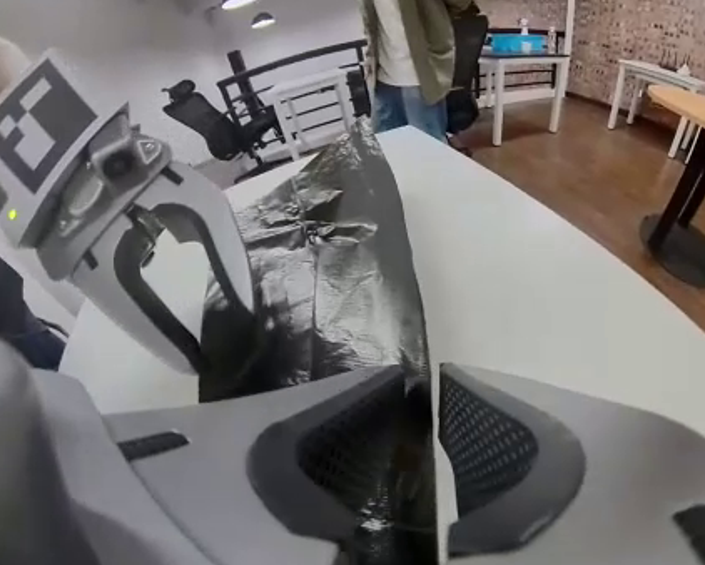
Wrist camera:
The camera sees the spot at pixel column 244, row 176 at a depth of 91in.
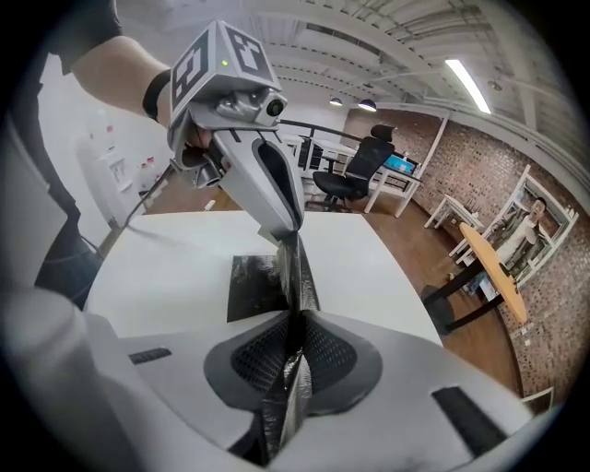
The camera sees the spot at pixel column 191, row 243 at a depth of 8in.
